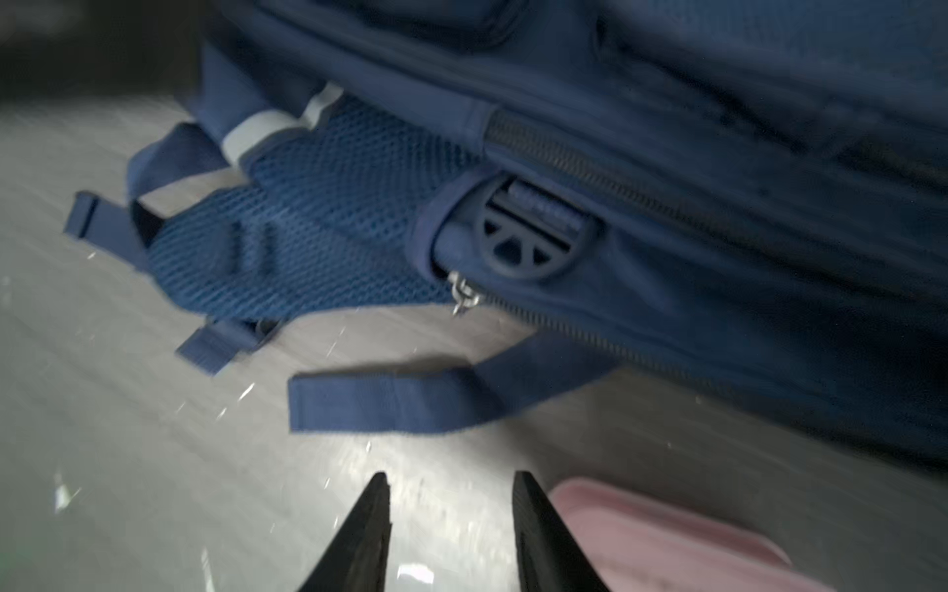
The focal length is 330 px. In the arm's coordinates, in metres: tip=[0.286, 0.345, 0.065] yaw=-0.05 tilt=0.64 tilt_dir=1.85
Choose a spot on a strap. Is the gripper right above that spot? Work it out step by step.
Strap: at (452, 399)
Where the gripper would land: (487, 442)
Offset right in the picture: about -0.015 m
Offset up in the picture: about 0.016 m
Picture right, in the arm's axes = (cos(yaw), sin(yaw)) = (cos(-0.05), sin(-0.05)) = (0.999, -0.050)
Picture up, in the arm's axes = (-sin(yaw), cos(yaw)) = (0.050, 0.999)
Move = offset right * picture right + offset up * picture up = -0.015 * (0.999, -0.050) + 0.016 * (0.050, 0.999) = (-0.014, 0.017) m
Goal = tip + move = (0.286, 0.345) + (-0.014, 0.017) = (0.272, 0.362) m
Length of the move = sqrt((-0.014)^2 + 0.017^2) = 0.022 m
Lined up (within 0.02 m)? 0.022 >= 0.02, so no
